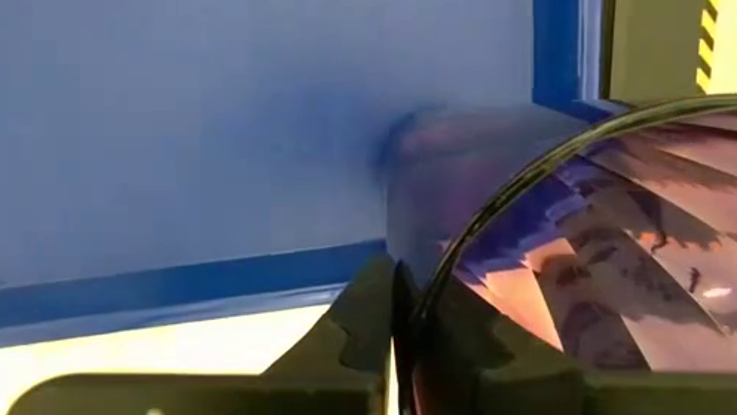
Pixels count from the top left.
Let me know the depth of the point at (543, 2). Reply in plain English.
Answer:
From where the picture was taken, the point at (543, 2) is about 21.4 cm away.
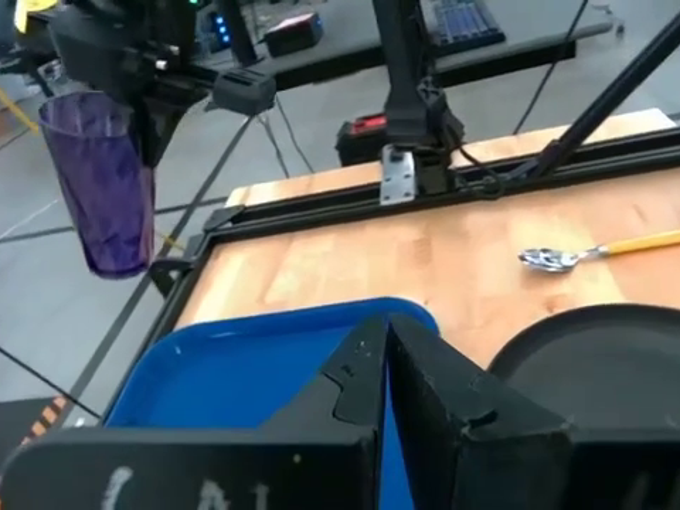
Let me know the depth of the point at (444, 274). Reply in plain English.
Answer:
From where the picture was taken, the point at (444, 274) is about 55.9 cm away.
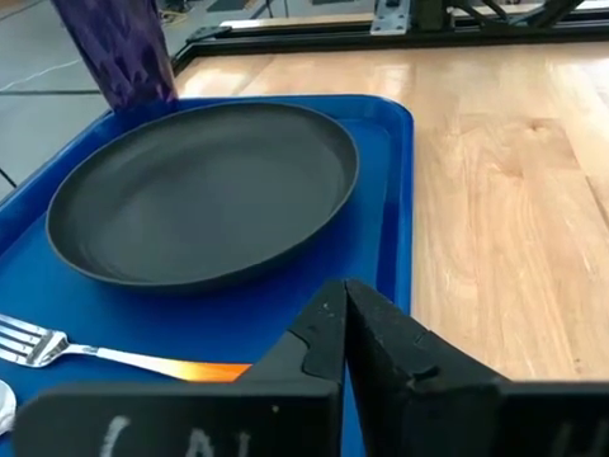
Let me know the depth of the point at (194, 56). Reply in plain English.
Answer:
From where the picture was taken, the point at (194, 56) is about 66.2 cm away.
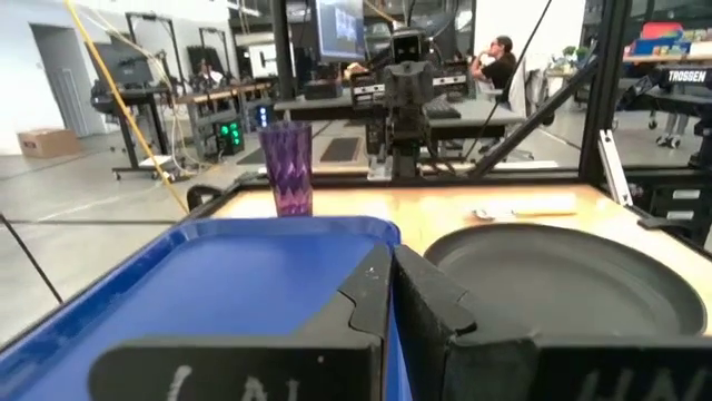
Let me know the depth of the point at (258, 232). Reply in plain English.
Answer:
From where the picture was taken, the point at (258, 232) is about 57.7 cm away.
